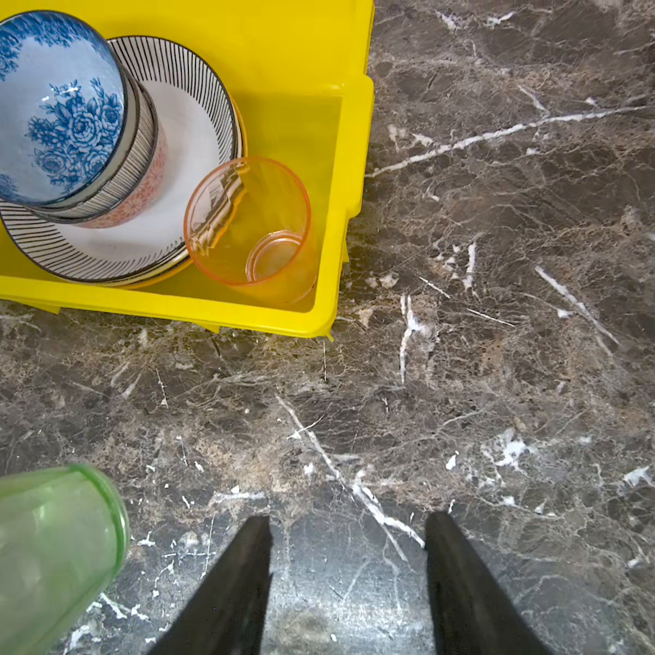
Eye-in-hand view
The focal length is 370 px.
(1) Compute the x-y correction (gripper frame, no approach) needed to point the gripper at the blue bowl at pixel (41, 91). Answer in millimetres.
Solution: 220 millimetres left; 109 millimetres up
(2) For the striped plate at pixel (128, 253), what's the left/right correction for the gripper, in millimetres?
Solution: 178 millimetres left
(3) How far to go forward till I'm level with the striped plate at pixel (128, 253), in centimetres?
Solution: around 23.6 centimetres
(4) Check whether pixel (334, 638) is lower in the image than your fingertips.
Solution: yes
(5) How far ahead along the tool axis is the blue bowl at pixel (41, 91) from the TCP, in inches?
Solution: around 9.9 inches
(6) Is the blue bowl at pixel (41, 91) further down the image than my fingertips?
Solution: no
